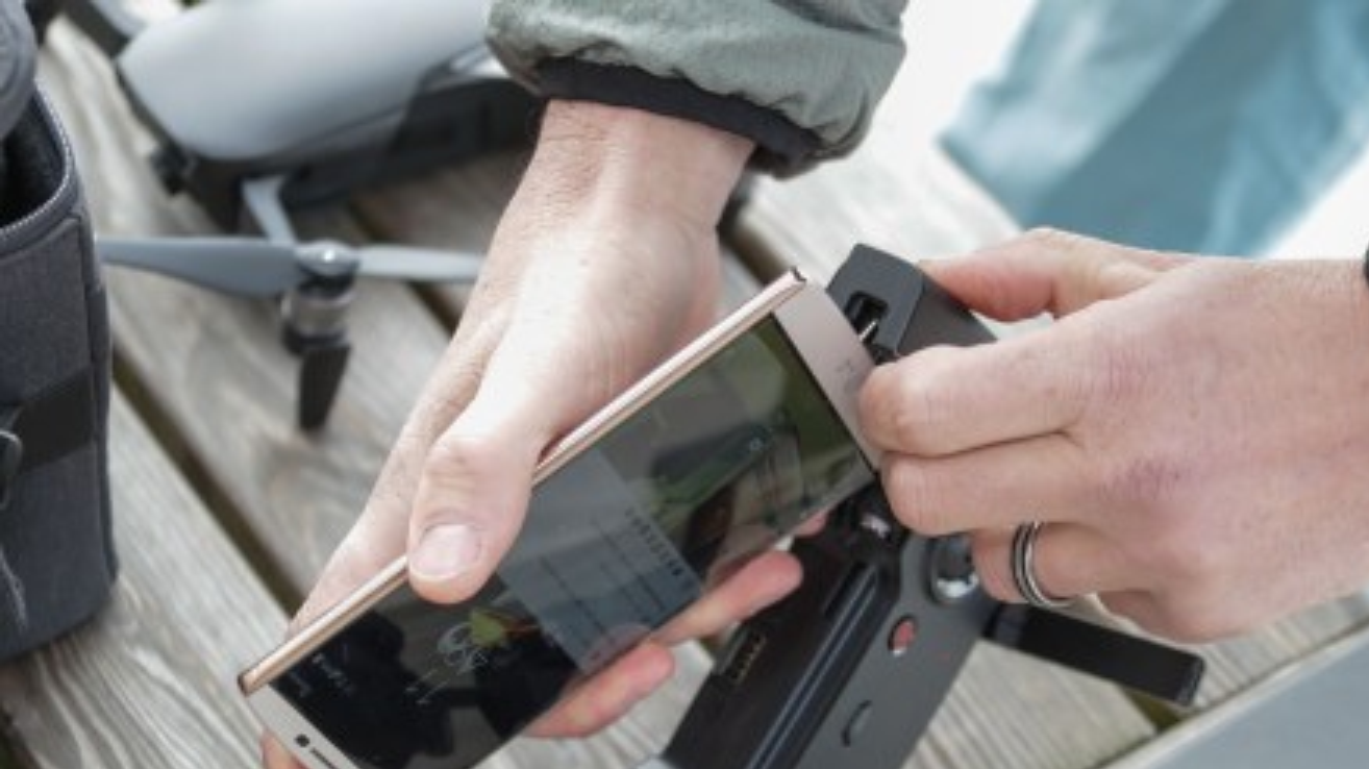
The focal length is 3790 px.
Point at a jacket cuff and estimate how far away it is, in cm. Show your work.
Location: (682, 104)
Endpoints: (539, 64), (817, 148)
Apparent span = √((817 - 539)² + (148 - 64)²) = 290 px
Physical span ≈ 6.7 cm
Depth = focal length × physical span / apparent span = 3790 × 6.7 / 290 = 87.6 cm
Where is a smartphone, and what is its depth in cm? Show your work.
Location: (582, 554)
Endpoints: (307, 767), (864, 348)
Apparent span = √((864 - 307)² + (767 - 348)²) = 697 px
Physical span ≈ 14.9 cm
Depth = focal length × physical span / apparent span = 3790 × 14.9 / 697 = 81.0 cm
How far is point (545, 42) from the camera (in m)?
0.867
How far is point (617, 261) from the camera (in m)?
0.859
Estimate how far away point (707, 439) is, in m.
0.809
